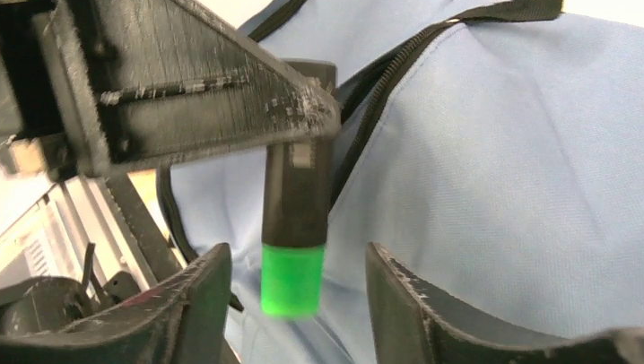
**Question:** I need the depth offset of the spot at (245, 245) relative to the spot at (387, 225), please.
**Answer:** around 79 mm

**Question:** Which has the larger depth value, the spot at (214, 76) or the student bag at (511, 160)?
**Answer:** the student bag at (511, 160)

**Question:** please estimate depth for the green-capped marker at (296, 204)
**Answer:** around 149 mm

